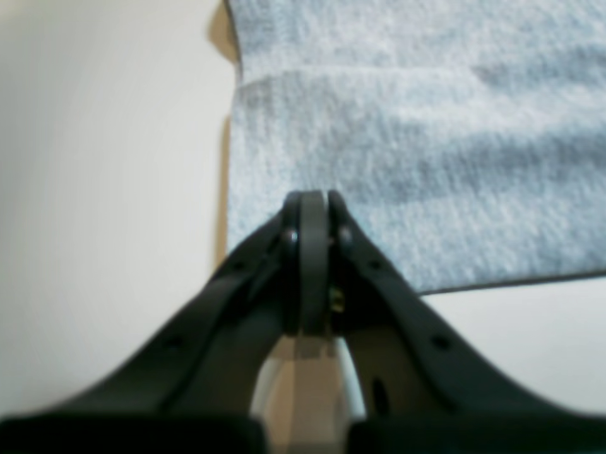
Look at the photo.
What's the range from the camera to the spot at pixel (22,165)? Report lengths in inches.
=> About 7.6 in.
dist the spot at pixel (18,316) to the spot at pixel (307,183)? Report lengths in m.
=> It comes to 0.152 m.
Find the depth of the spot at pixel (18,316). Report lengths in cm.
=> I'd say 16.6 cm.
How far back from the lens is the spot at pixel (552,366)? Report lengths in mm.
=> Roughly 114 mm.
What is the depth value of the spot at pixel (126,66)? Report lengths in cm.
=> The depth is 19.4 cm.
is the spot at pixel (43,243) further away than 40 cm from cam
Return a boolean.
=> false
